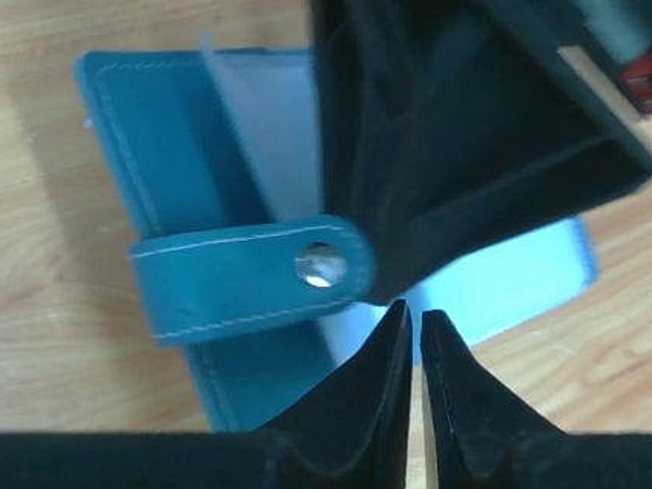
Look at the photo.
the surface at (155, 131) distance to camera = 15 cm
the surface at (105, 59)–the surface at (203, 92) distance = 2 cm
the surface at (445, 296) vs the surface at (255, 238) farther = the surface at (445, 296)
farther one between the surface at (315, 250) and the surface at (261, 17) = the surface at (261, 17)
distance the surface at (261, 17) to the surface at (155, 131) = 7 cm
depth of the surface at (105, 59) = 15 cm
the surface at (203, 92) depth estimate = 16 cm
